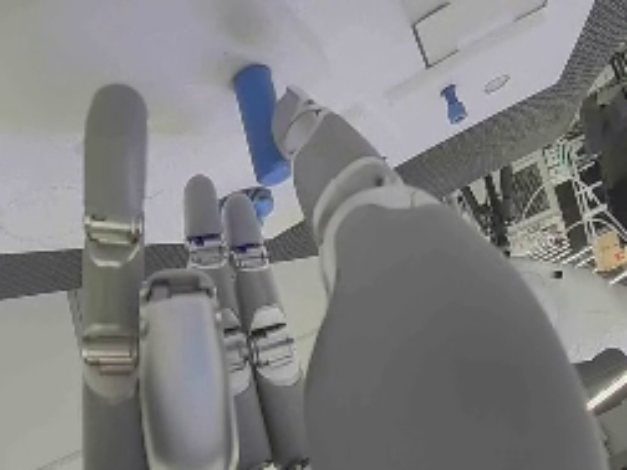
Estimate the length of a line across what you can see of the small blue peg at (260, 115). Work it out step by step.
Physical size ≈ 4.6 cm
Edge pixels: (248, 65), (277, 183)
Size in pixels = sqrt((277 - 248)^2 + (183 - 65)^2) = 122 px
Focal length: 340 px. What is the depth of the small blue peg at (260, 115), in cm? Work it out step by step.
Depth = focal length * physical size / size in pixels = 340 * 4.6 / 122 = 12.8 cm
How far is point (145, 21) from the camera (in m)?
0.091
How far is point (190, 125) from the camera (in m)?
0.154
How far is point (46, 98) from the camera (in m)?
0.093
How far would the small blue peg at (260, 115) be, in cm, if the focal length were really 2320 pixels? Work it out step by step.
Depth = focal length * physical size / size in pixels = 2320 * 4.6 / 122 = 87.5 cm
